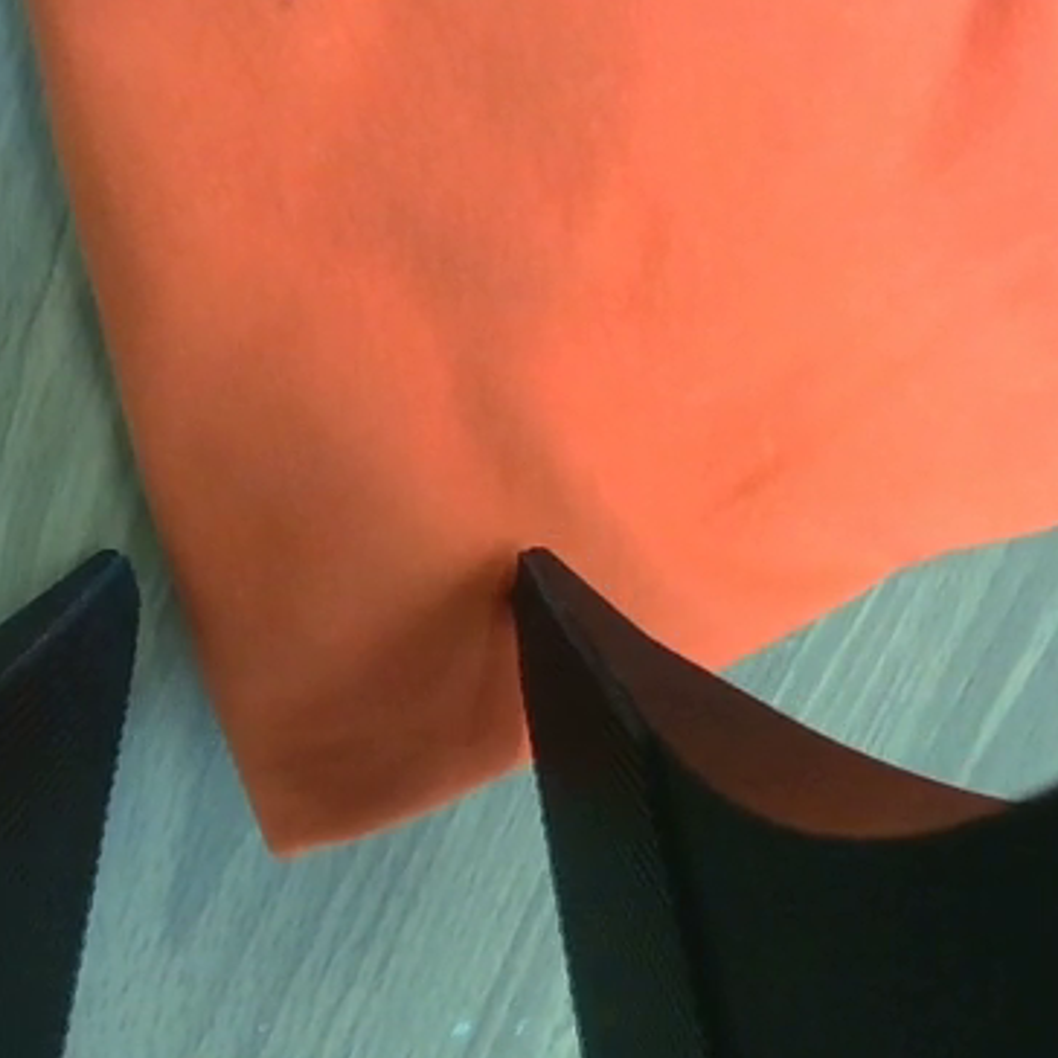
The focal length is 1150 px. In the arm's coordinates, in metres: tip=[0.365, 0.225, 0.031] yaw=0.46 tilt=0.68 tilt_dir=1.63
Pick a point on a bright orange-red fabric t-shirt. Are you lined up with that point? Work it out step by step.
Bright orange-red fabric t-shirt: at (693, 158)
Going straight down, the gripper lands at: (306, 560)
Offset right in the picture ≈ 0.057 m
Offset up in the picture ≈ 0.051 m
Picture right, in the arm's axes = (cos(yaw), sin(yaw)) = (cos(0.46), sin(0.46)) = (0.896, 0.444)
Picture up, in the arm's axes = (-sin(yaw), cos(yaw)) = (-0.444, 0.896)
Move = offset right × picture right + offset up × picture up = 0.057 × (0.896, 0.444) + 0.051 × (-0.444, 0.896) = (0.028, 0.071) m
Goal = tip + move = (0.365, 0.225) + (0.028, 0.071) = (0.393, 0.296) m
Distance to move = √(0.028² + 0.071²) = 0.076 m
Lined up (within 0.02 m)? 0.076 ≥ 0.02, so no
